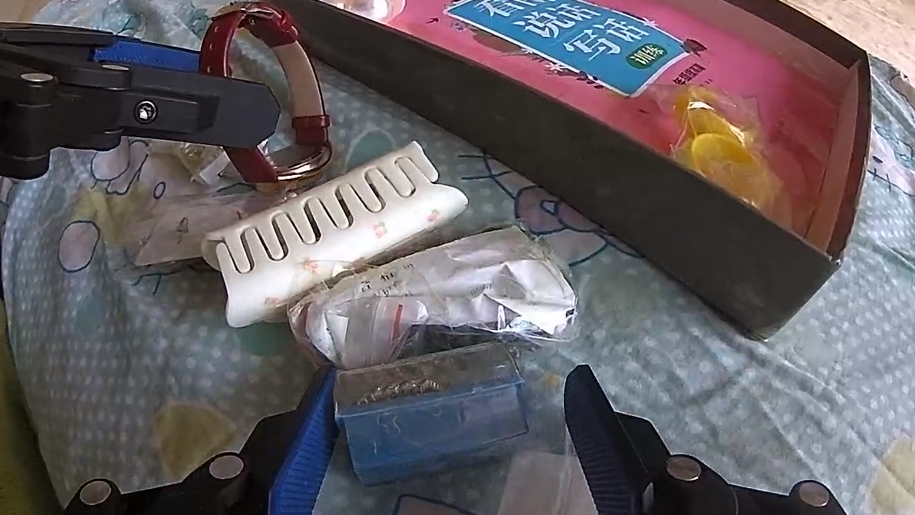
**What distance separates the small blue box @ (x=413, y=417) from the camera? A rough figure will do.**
I'd say 10 centimetres.

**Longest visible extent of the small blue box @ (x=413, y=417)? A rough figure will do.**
around 4 centimetres

